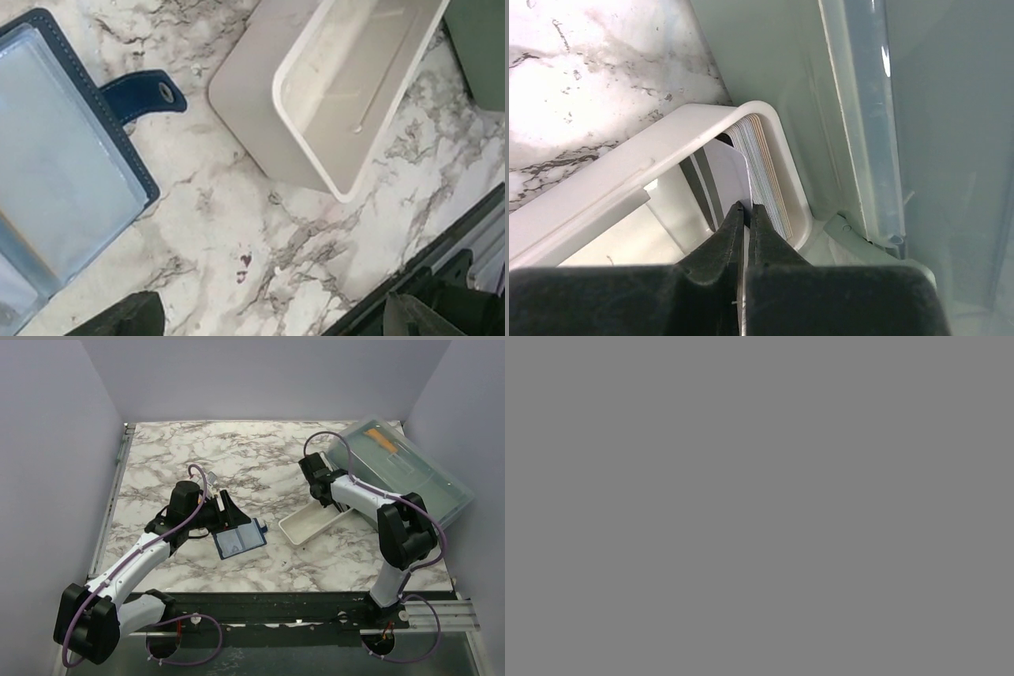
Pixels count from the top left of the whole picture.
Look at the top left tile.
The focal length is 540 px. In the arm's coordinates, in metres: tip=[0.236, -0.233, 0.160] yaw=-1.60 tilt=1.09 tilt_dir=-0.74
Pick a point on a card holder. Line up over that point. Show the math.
Card holder: at (2, 162)
Spot straight below the gripper: (35, 255)
Gap right in the picture: about -0.012 m
Gap up in the picture: about 0.040 m
Picture right, in the arm's axes = (cos(yaw), sin(yaw)) = (cos(-1.60), sin(-1.60)) = (-0.029, -1.000)
Picture up, in the arm's axes = (-sin(yaw), cos(yaw)) = (1.000, -0.029)
Move = gap right * picture right + gap up * picture up = -0.012 * (-0.029, -1.000) + 0.040 * (1.000, -0.029) = (0.040, 0.011) m
New position = tip + move = (0.236, -0.233) + (0.040, 0.011) = (0.276, -0.222) m
Length of the move = sqrt(0.040^2 + 0.011^2) = 0.041 m
Lined up to begin with (within 0.02 m)? 0.041 >= 0.02, so no
